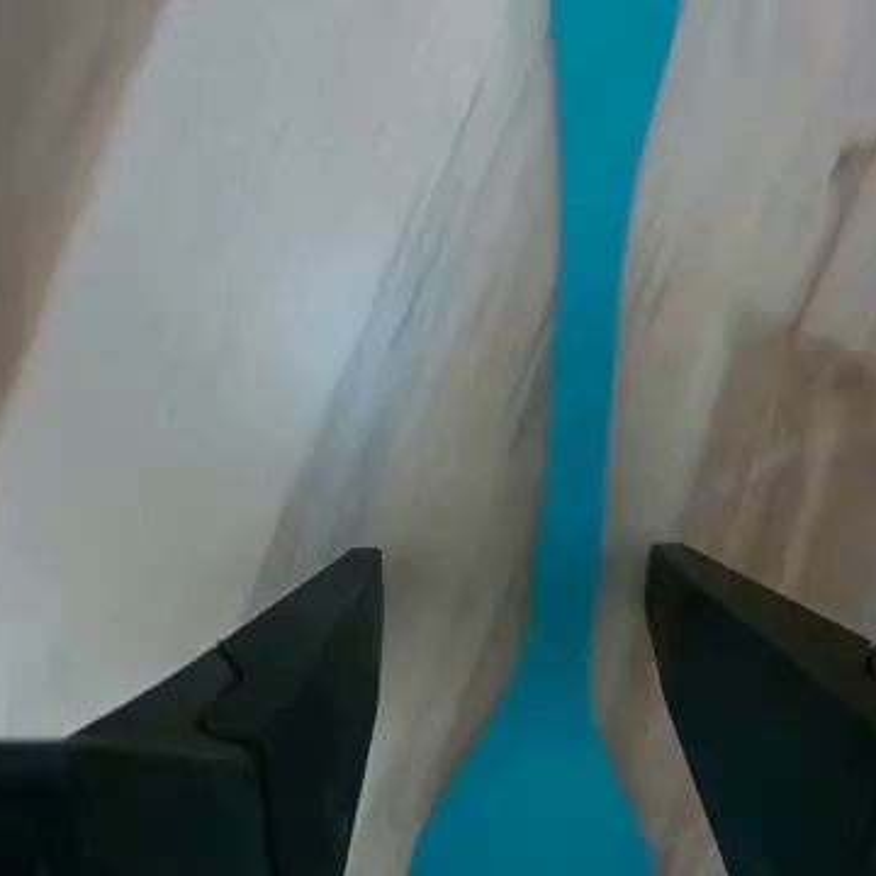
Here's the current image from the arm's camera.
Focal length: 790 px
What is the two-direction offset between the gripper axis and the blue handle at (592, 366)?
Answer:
Shift 0.9 cm to the right and 2.8 cm up.
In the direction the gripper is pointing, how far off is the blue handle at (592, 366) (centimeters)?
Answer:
Something like 1 centimeter.
